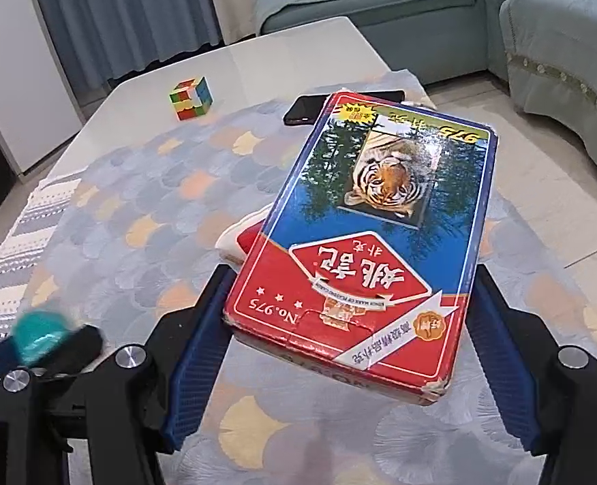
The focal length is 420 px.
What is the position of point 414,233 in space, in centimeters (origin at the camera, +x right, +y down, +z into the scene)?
(3.1, -0.2, 11.1)

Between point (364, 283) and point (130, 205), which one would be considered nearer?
point (364, 283)

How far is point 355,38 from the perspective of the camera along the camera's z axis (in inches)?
33.45

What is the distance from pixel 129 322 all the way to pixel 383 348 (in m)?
0.341

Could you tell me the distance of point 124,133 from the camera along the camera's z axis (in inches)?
30.22

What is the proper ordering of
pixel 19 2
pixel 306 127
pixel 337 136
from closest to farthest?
pixel 337 136 < pixel 306 127 < pixel 19 2

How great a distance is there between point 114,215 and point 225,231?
19.2 centimetres

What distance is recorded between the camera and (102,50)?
6.686 feet

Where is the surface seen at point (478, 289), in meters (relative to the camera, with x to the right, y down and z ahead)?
(0.047, 0.014, 0.103)

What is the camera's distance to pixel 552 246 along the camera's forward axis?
30.33 inches

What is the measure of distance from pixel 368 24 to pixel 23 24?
5.507 ft

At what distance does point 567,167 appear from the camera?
0.909 metres

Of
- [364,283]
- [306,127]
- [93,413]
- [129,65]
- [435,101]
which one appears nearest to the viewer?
[93,413]

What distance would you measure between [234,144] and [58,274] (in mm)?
299

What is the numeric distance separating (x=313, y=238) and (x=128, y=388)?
0.063 m

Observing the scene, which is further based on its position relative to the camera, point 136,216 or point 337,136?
point 136,216

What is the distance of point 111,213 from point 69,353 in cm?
38.8

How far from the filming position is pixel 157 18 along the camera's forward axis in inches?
77.19

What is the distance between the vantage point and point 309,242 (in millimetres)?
114

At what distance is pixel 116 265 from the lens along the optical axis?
1.471 feet

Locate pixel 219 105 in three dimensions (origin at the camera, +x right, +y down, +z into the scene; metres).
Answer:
(-0.150, -0.245, 0.732)

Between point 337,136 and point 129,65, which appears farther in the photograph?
point 129,65

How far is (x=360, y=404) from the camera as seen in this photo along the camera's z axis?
0.868ft
